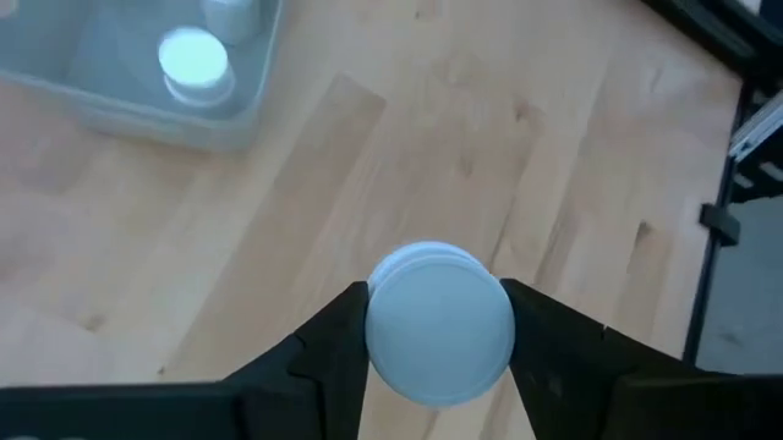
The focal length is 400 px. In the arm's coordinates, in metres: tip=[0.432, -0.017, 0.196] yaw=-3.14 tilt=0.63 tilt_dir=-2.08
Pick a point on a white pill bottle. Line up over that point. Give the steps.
White pill bottle: pixel (441, 320)
Spot straight below the gripper: (431, 293)
Gap right in the picture: about -0.006 m, ignoring height (the point only appears right of the landing spot because of the viewpoint)
Gap up in the picture: about -0.007 m
Picture right, in the arm's axes = (cos(yaw), sin(yaw)) = (cos(-3.14), sin(-3.14)) = (-1.000, -0.002)
Picture up, in the arm's axes = (-sin(yaw), cos(yaw)) = (0.002, -1.000)
Move = gap right * picture right + gap up * picture up = -0.006 * (-1.000, -0.002) + (-0.007) * (0.002, -1.000) = (0.006, 0.007) m
New position = tip + move = (0.432, -0.017) + (0.006, 0.007) = (0.438, -0.010) m
Length of the move = sqrt(0.006^2 + 0.007^2) = 0.009 m
Lined up before the move (within 0.02 m)? 0.009 < 0.02, so yes
